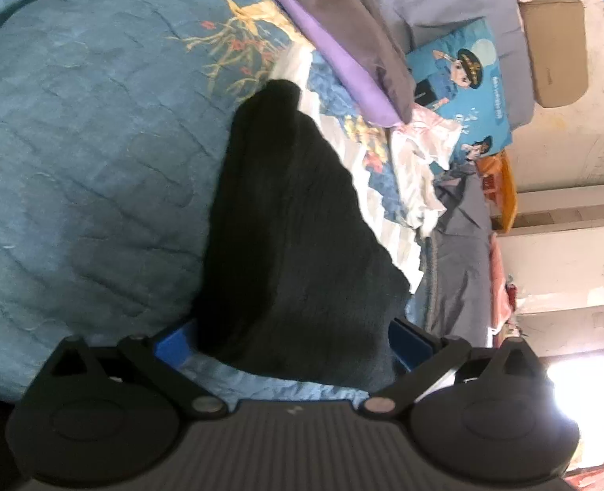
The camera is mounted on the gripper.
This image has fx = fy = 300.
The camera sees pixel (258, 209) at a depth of 16 cm.
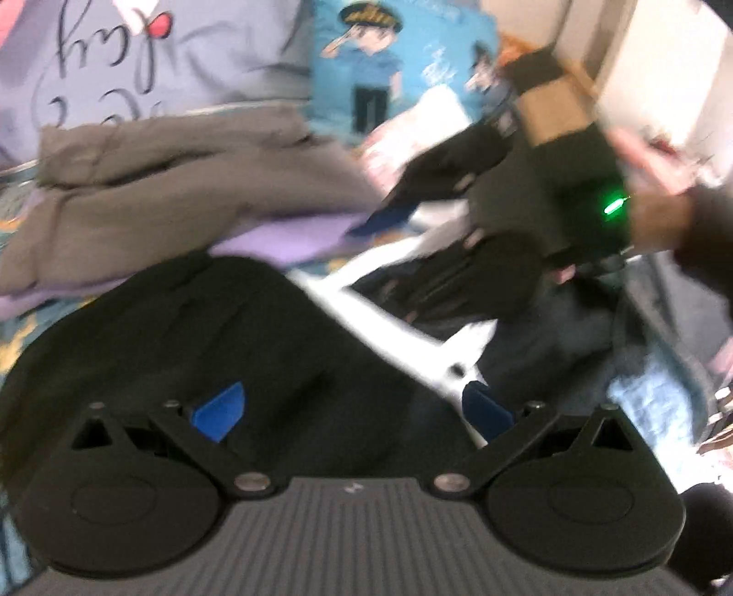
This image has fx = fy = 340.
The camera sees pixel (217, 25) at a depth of 37 cm.
